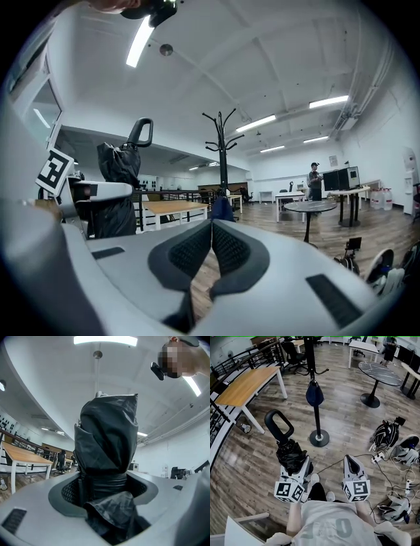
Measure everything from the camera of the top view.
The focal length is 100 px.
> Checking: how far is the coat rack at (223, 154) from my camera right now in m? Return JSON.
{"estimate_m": 0.78}
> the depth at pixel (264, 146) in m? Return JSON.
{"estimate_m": 5.25}
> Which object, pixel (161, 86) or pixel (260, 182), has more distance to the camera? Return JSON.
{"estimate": "pixel (260, 182)"}
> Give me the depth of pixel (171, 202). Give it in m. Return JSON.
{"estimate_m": 2.16}
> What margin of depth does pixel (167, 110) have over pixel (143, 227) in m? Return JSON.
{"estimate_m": 0.88}
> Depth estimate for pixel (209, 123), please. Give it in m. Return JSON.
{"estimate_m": 3.70}
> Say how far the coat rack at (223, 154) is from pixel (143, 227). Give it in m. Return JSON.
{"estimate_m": 2.47}
